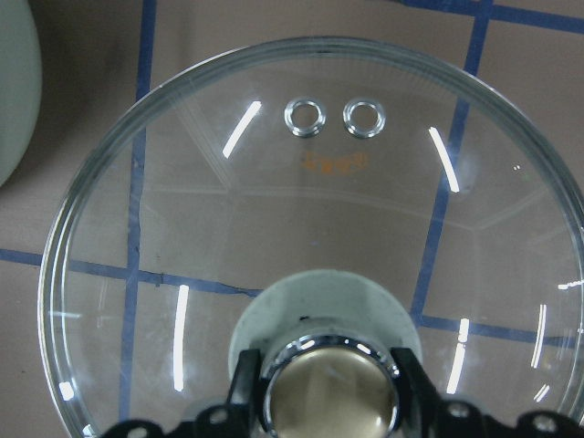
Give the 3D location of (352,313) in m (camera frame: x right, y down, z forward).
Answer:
(0.021, 0.034, 0.154)

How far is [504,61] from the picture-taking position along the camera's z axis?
30.4cm

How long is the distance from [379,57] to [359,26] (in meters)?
0.137

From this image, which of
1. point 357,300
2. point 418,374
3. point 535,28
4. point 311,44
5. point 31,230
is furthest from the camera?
point 31,230

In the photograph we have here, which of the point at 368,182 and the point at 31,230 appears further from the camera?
the point at 31,230

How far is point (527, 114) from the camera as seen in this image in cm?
31.1

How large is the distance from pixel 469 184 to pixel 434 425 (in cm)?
25.0

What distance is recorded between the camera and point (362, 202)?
0.331 metres

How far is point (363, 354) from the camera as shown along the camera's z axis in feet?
0.434

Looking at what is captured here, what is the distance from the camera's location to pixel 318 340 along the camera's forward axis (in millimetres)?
136

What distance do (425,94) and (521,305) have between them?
7.35 inches

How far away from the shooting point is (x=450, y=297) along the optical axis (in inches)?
13.60

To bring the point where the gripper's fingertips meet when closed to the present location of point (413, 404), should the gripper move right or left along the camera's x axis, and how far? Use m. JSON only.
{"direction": "right", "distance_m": 0.024}

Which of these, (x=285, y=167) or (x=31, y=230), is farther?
(x=31, y=230)

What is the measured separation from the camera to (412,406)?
0.415ft

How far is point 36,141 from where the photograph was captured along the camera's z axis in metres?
0.332

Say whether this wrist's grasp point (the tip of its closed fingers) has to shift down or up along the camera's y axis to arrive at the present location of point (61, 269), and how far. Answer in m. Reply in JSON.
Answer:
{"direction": "up", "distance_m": 0.035}

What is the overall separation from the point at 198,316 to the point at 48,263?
18.0 cm

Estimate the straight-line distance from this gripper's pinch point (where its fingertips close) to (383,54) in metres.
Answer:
0.134

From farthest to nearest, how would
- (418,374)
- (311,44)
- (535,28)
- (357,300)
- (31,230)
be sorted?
(31,230) > (535,28) > (311,44) > (357,300) > (418,374)

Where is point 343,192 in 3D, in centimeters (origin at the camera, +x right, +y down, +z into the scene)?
(3.8, -2.1, 32.9)

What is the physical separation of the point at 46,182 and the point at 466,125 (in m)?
0.328

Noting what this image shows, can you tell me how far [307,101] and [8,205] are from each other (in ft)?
0.842

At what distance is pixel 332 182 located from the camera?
12.86 inches

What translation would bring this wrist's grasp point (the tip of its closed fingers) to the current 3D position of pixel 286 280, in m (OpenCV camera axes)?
(-0.015, -0.034, 0.000)

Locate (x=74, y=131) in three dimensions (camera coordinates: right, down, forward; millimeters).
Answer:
(-171, -68, 329)

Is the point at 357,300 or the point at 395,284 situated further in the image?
the point at 395,284
